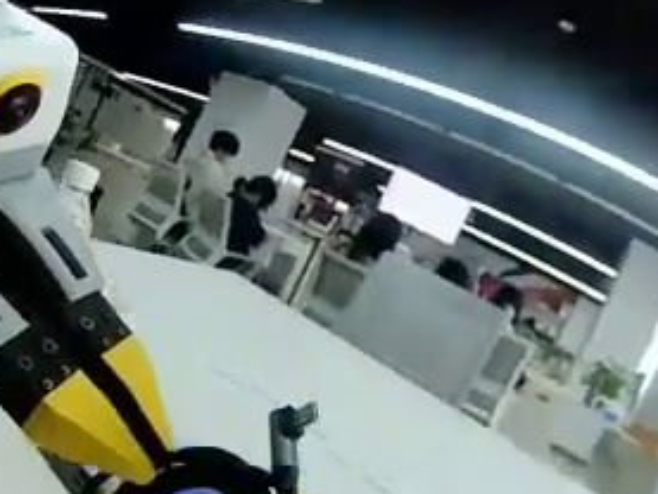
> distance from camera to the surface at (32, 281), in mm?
160
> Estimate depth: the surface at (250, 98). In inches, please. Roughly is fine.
208
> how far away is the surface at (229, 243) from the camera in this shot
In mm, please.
3350
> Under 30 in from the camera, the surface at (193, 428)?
yes
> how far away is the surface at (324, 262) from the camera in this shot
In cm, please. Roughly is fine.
284
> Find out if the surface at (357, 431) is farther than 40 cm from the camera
yes
